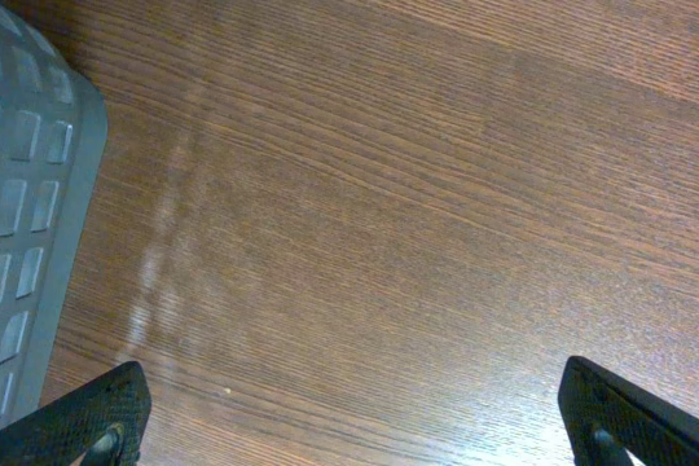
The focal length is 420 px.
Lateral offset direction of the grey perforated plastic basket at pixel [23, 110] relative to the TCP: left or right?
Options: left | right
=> left
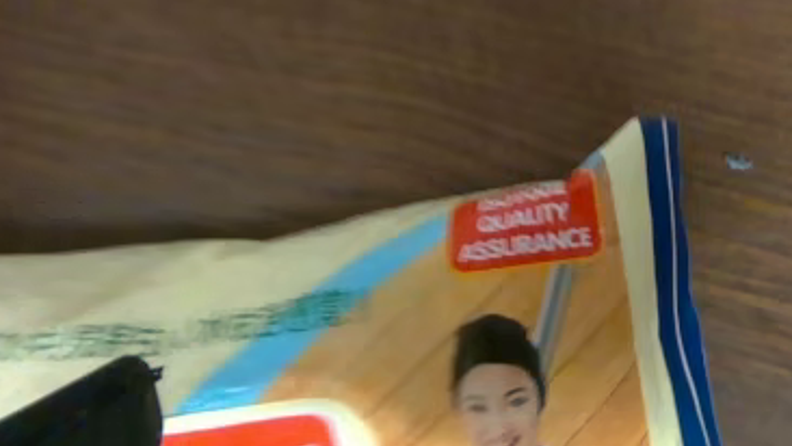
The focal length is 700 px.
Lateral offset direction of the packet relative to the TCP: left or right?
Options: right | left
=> left
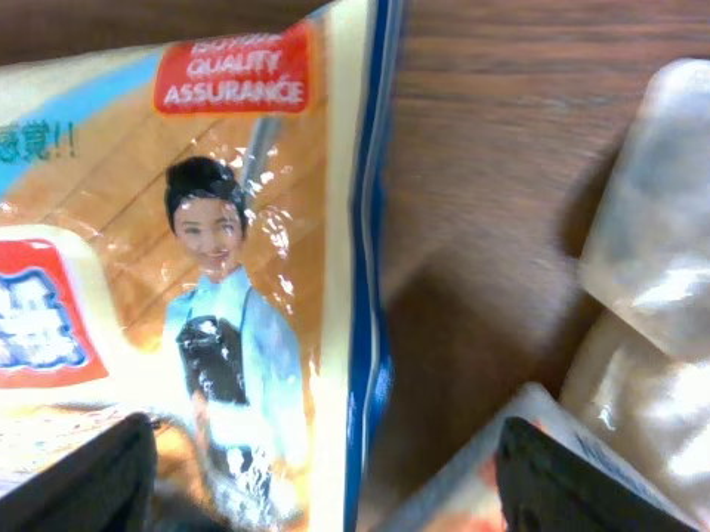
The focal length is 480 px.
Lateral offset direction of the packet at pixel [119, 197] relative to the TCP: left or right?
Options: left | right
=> left
